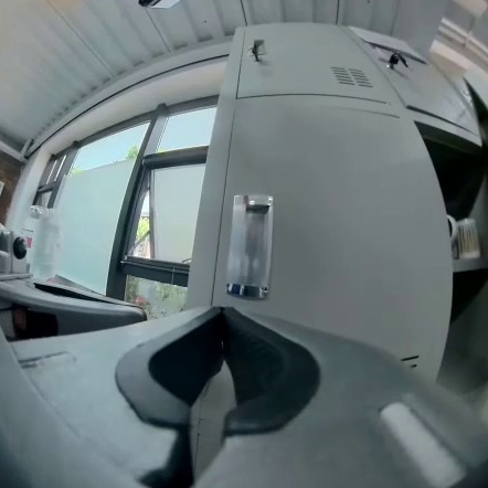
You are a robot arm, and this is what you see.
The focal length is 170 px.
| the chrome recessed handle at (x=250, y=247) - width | 1.6 inches |
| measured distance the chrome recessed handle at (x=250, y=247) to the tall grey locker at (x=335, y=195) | 4.3 inches |
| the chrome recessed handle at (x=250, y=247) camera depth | 6.6 inches |
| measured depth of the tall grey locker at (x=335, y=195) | 6.2 inches |
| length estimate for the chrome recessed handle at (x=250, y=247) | 4.2 inches |
